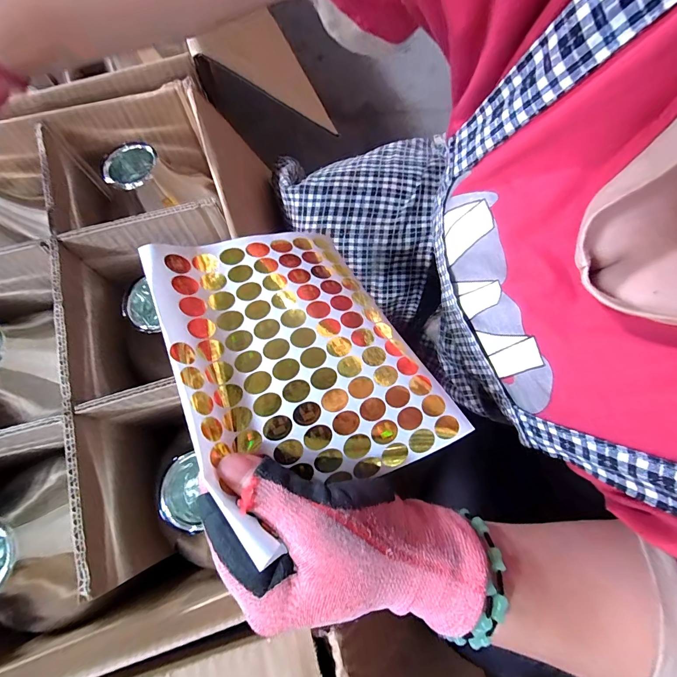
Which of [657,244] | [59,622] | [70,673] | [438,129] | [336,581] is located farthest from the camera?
[438,129]

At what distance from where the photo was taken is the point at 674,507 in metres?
0.159

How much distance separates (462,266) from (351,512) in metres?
0.177

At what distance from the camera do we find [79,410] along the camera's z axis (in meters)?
0.238

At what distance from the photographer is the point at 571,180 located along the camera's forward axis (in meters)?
0.180

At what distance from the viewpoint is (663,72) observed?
0.135m

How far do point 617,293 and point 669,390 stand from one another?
0.174ft

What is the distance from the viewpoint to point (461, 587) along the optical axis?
0.158 meters

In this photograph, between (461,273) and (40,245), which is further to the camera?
(40,245)

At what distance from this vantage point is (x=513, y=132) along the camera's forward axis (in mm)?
190

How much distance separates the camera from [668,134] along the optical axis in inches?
5.60

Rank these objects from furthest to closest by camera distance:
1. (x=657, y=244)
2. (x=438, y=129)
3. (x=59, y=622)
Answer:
(x=438, y=129) → (x=59, y=622) → (x=657, y=244)

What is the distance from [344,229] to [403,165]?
8.4 cm

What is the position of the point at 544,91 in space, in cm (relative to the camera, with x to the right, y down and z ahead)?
(10.0, -12.1, 16.9)

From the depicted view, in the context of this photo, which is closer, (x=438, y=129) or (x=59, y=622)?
(x=59, y=622)

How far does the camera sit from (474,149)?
8.52 inches

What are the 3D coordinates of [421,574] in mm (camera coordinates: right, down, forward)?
(37, 105, 154)

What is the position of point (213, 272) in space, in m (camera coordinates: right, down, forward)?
(-0.072, -0.038, 0.200)

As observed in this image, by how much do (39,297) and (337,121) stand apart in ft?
2.373

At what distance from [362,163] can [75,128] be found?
284 millimetres

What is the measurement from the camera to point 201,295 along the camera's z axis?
0.628 ft

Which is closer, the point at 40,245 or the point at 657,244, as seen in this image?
the point at 657,244

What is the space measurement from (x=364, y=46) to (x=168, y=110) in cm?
21.7
